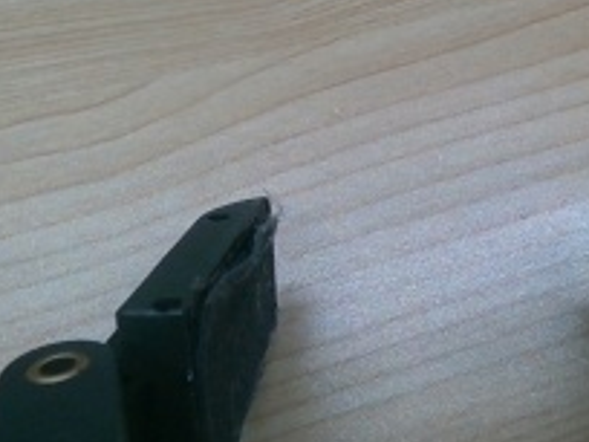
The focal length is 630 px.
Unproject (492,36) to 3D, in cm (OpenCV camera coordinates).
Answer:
(4.5, -4.2, 13.6)

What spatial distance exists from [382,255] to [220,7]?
0.245ft

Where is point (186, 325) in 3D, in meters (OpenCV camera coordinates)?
(-0.011, 0.011, 0.067)

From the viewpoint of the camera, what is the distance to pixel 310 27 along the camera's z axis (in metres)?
0.144

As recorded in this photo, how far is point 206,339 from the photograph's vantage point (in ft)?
0.229

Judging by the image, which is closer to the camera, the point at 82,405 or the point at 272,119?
the point at 82,405

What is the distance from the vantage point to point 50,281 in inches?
4.75

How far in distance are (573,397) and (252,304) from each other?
0.055 meters

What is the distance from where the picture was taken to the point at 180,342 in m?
0.068

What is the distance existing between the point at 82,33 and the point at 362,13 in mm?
64

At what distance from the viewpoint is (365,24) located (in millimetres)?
142

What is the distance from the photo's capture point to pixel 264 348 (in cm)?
10.1

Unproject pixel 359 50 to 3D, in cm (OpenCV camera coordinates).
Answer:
(1.5, -3.8, 13.9)

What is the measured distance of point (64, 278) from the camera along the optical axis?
0.121m

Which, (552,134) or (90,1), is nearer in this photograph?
(552,134)

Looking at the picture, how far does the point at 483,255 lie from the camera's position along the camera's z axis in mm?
111

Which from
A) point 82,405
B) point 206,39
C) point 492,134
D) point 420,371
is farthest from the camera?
point 206,39

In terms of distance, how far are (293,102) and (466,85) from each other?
3.7 centimetres

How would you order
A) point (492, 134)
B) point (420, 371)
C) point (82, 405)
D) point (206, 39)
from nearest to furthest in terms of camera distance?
1. point (82, 405)
2. point (420, 371)
3. point (492, 134)
4. point (206, 39)

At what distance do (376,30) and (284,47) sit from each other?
0.021m

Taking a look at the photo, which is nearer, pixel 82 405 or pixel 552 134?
pixel 82 405

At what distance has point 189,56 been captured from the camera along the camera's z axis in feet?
0.471
